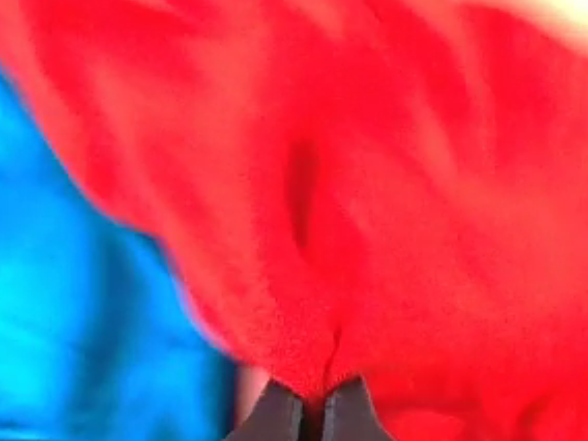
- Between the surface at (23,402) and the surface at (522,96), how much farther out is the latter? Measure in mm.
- ~36 mm.
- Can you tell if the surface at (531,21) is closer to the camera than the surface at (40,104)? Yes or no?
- No.
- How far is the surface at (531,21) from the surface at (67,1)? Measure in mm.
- ~162 mm.
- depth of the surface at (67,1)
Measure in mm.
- ~238 mm.
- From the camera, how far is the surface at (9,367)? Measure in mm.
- ~235 mm.
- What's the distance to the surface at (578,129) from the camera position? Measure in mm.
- ~268 mm.
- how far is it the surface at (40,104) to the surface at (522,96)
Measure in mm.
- ~152 mm.
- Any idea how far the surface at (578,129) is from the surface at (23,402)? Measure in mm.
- ~195 mm.
